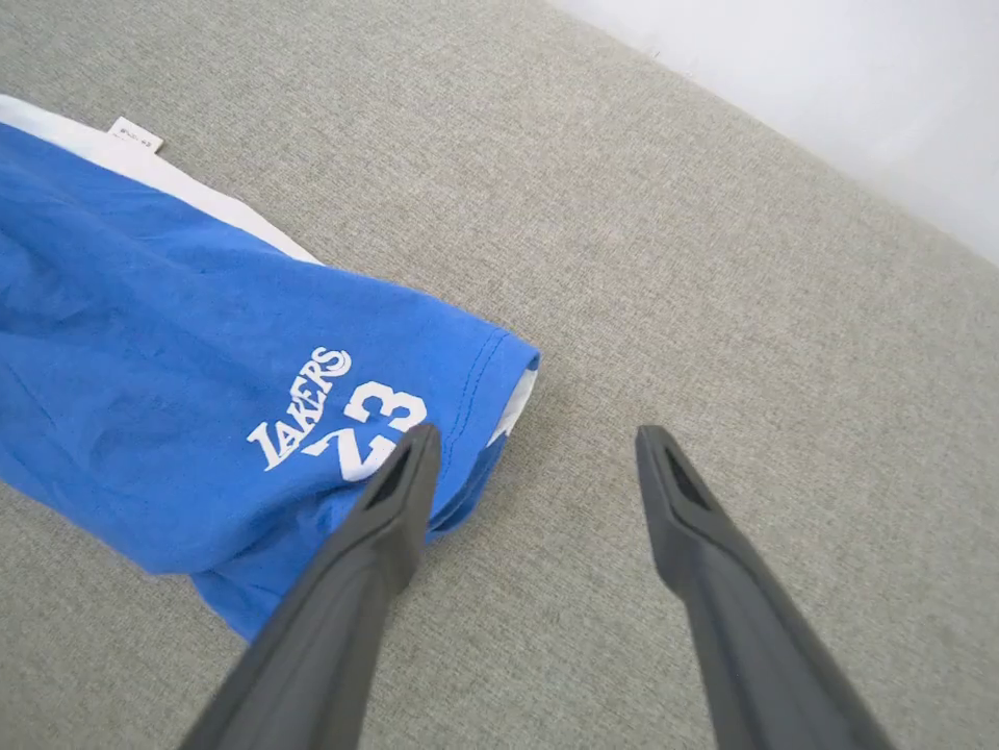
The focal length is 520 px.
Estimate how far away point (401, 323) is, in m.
0.204
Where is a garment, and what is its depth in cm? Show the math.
Location: (85, 314)
Edge pixels: (67, 517), (213, 216)
Size in pixels = √((213 − 67)² + (517 − 216)²) = 335 px
Real size ≈ 12.7 cm
Depth = focal length × real size / size in pixels = 520 × 12.7 / 335 = 19.7 cm
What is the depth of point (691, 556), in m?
0.080
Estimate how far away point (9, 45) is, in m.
0.252
